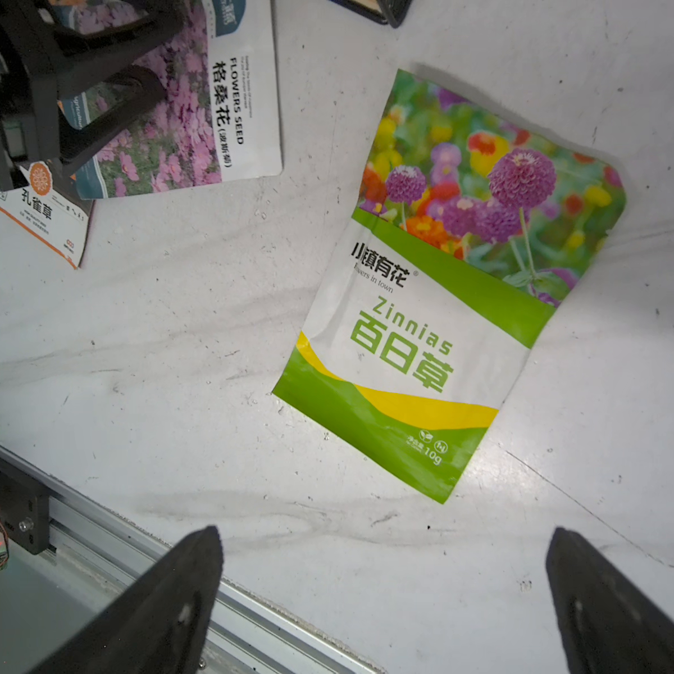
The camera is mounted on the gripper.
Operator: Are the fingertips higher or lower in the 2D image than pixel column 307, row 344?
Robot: lower
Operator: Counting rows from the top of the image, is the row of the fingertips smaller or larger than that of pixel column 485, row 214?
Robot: larger
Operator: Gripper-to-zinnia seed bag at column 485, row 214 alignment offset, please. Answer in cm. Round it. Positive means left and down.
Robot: [-5, -6]
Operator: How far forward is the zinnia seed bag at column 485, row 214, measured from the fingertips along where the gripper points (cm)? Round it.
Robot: 12
